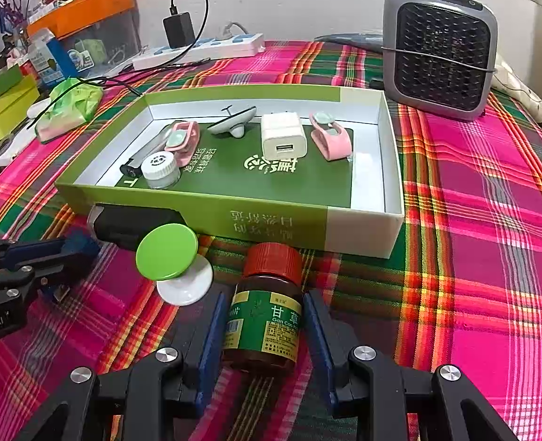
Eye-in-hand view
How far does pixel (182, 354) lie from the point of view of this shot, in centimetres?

About 7.6 cm.

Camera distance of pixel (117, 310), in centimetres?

14.5 cm, roughly.

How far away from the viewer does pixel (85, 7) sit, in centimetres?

Looks like 41.3 cm.

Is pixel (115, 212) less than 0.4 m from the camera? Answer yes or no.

yes

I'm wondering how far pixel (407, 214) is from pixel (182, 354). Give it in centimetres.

~15.4 cm

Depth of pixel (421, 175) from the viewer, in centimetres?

Maybe 19.3 cm.

